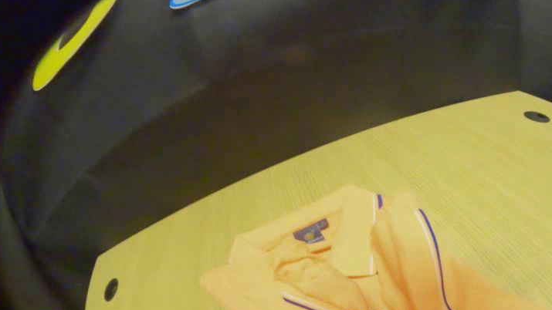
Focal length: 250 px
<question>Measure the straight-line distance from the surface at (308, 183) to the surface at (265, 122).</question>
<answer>Just about 13.9 centimetres.</answer>
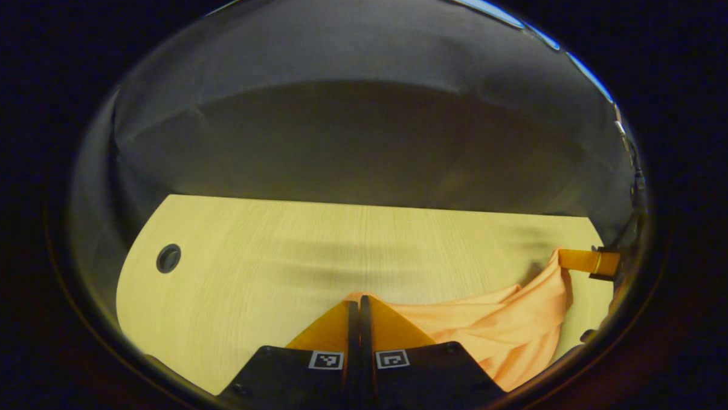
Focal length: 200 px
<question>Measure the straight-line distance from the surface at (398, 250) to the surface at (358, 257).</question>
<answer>Just about 5.7 centimetres.</answer>
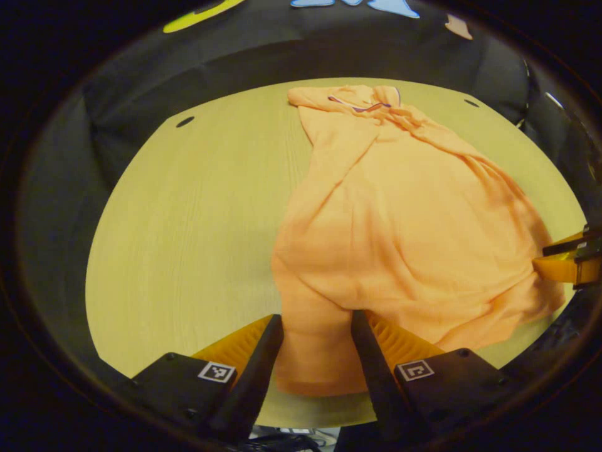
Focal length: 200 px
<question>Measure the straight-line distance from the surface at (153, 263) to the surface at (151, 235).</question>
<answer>Just about 4.8 centimetres.</answer>
